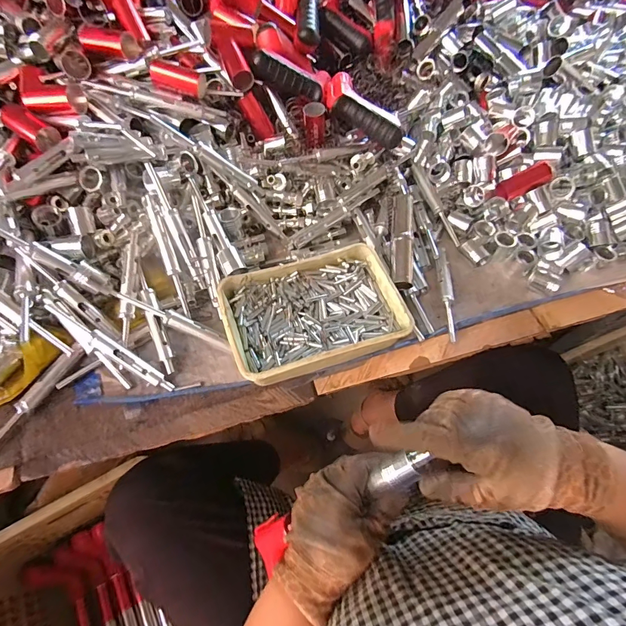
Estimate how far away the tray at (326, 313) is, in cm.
44.1
